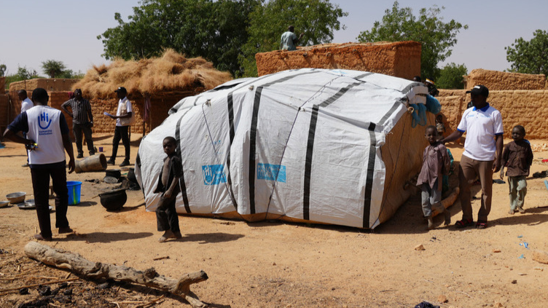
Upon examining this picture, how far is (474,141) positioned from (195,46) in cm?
2445

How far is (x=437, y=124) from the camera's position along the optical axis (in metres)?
8.45

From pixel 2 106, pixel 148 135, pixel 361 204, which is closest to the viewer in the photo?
pixel 361 204

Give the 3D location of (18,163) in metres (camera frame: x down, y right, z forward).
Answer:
(0.21, -5.82, 10.76)

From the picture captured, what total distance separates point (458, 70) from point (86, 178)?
1206 inches

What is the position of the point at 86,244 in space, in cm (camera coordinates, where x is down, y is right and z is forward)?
(101, -211, 533)

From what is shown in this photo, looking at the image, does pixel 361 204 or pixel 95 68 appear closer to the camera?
pixel 361 204

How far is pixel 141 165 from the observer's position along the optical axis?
676 centimetres

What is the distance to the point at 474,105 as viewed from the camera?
5.58 meters

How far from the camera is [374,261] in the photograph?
188 inches

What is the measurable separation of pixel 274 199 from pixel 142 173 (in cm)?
197

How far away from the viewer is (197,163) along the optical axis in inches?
254

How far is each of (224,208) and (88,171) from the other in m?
4.39

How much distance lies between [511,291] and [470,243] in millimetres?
1313

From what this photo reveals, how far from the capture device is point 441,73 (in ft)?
108

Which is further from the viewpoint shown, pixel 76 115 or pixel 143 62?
pixel 143 62

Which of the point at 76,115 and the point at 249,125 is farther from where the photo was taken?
the point at 76,115

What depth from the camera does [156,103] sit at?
44.1 ft

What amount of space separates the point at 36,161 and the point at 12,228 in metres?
1.23

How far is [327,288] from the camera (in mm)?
4099

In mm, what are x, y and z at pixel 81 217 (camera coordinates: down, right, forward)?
(882, -2693, 6612)

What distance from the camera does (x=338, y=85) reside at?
650cm

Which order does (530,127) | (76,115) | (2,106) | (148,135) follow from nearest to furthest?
(148,135) → (76,115) → (530,127) → (2,106)
